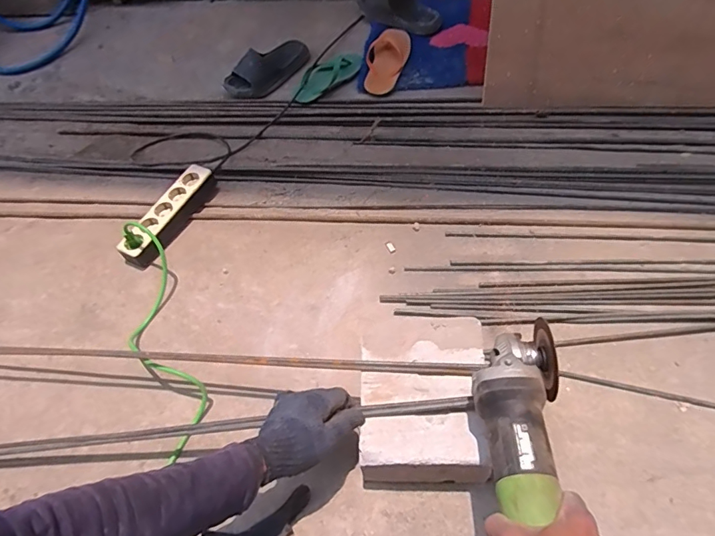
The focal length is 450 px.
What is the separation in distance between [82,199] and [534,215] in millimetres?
1003

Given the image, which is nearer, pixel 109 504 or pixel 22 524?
pixel 22 524

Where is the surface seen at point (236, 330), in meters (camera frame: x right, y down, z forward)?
(-0.212, 0.109, 0.791)

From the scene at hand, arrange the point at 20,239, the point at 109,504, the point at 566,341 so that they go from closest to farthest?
the point at 109,504, the point at 566,341, the point at 20,239

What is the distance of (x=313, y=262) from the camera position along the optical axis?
2.868ft

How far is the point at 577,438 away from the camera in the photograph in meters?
0.63

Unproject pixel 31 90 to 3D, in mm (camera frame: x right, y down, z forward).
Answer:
(-1033, -564, 1437)

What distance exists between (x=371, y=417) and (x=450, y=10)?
49.34 inches

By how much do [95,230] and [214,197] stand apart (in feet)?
0.87

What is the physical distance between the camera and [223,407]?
0.71 meters

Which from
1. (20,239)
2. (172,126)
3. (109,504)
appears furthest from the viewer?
(172,126)

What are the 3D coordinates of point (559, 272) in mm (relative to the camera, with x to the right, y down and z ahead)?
(354, 9, 795)

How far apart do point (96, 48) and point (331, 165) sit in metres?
1.01

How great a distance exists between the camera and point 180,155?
3.661ft

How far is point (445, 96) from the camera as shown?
45.90 inches

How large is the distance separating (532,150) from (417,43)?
20.01 inches

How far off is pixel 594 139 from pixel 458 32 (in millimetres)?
536

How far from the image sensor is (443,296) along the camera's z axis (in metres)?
0.79

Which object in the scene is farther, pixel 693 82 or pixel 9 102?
pixel 9 102

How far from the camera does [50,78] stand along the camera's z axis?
1441 mm

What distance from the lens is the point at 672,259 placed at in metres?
0.80

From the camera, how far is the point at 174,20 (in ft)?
4.95

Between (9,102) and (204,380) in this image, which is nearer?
(204,380)
